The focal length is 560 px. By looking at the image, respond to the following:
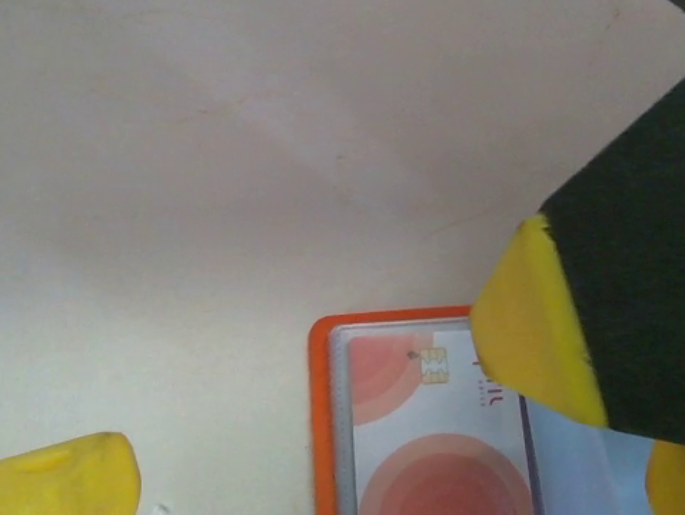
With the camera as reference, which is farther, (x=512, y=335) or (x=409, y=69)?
(x=409, y=69)

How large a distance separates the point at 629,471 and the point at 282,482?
11.2 centimetres

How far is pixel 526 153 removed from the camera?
215 millimetres

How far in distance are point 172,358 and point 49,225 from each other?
0.06 meters

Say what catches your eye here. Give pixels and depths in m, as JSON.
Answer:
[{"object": "credit card", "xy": [448, 495], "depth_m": 0.178}]

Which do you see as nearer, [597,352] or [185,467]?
[597,352]

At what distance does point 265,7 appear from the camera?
0.736ft

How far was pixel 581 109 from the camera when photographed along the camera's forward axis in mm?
223

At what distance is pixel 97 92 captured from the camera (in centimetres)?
20.9

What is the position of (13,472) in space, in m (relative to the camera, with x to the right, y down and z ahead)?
(-0.045, 0.029, 0.080)

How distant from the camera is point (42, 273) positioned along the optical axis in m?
0.19

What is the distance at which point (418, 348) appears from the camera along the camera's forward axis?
19.1 centimetres

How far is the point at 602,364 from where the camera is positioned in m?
0.08

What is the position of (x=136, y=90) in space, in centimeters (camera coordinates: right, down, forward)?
(-7.5, -6.1, 21.0)

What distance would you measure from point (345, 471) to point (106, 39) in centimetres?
17.8

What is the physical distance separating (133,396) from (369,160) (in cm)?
11.3

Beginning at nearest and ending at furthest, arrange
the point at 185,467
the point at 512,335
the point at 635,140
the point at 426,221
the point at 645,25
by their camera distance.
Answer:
the point at 635,140
the point at 512,335
the point at 185,467
the point at 426,221
the point at 645,25

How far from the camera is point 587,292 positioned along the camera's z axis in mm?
82
